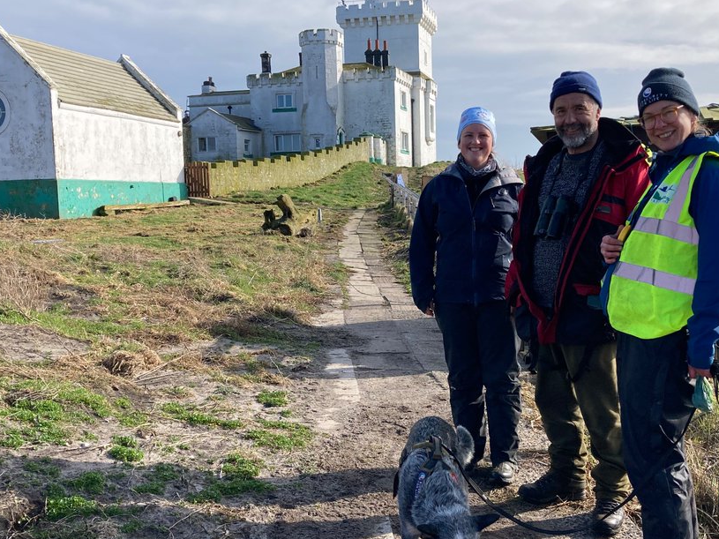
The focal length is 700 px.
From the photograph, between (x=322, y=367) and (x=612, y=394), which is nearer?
(x=612, y=394)

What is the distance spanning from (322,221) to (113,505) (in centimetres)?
1955

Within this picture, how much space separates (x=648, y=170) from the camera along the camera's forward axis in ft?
11.4

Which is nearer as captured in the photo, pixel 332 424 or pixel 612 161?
pixel 612 161

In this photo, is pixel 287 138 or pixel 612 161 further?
pixel 287 138

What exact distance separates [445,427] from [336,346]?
4.15 m

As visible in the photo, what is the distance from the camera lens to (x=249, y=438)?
501cm

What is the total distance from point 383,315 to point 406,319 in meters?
0.38

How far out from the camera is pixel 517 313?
13.4 ft

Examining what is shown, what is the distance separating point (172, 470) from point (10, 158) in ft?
66.1

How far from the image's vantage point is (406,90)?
161ft

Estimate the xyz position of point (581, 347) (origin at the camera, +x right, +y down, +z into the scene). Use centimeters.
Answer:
(122, 42, 373)

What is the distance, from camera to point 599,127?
382 centimetres

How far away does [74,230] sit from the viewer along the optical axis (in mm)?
17053

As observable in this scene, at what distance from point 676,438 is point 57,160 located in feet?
70.1

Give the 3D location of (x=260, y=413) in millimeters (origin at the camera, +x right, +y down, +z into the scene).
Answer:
(-780, 1146, 5588)

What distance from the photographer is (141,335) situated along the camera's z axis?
23.9 ft

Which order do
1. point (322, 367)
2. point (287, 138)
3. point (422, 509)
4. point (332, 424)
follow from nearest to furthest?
point (422, 509)
point (332, 424)
point (322, 367)
point (287, 138)

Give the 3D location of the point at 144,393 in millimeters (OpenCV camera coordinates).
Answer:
(-1720, 1003, 5720)

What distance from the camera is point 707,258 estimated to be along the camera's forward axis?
2.74m

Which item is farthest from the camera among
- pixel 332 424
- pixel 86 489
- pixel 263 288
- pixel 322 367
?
pixel 263 288

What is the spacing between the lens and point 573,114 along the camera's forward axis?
3.72 m

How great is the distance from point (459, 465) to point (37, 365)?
388 centimetres
